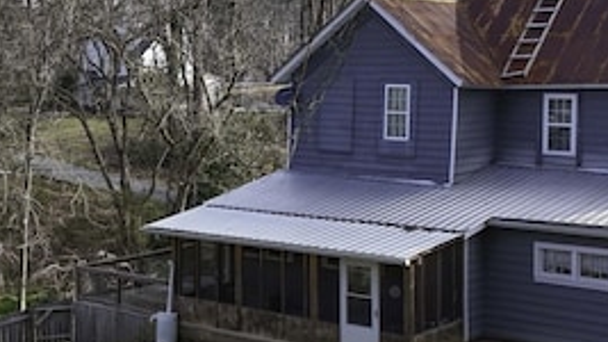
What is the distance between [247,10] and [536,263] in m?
17.7

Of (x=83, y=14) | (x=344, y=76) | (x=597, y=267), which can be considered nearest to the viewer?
(x=597, y=267)

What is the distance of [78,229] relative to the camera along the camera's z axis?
113 feet

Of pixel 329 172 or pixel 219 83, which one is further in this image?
pixel 219 83

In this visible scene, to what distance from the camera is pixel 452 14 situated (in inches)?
959

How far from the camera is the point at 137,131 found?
41592 mm

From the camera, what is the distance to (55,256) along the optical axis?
31511mm

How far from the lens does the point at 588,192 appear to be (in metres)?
21.0

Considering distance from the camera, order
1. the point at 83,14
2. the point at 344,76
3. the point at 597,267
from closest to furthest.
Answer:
the point at 597,267
the point at 344,76
the point at 83,14

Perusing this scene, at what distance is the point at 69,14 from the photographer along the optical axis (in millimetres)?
27831

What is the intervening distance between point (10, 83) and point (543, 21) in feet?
49.3

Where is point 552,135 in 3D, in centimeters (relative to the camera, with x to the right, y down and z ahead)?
(483, -67, 2278)

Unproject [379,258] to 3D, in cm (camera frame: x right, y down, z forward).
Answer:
(124, 147, 1899)

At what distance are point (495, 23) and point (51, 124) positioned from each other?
19970mm

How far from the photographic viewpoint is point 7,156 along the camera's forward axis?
30050mm

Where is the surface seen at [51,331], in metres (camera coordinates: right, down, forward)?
(-5.25, 3.33, 22.94)

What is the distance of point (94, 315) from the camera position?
23140mm

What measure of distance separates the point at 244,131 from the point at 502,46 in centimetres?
984

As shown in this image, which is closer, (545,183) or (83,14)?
(545,183)

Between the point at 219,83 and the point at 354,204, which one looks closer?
the point at 354,204

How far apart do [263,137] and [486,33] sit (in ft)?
33.7

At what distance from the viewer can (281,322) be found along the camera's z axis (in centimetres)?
2099

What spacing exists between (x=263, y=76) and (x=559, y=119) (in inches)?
792
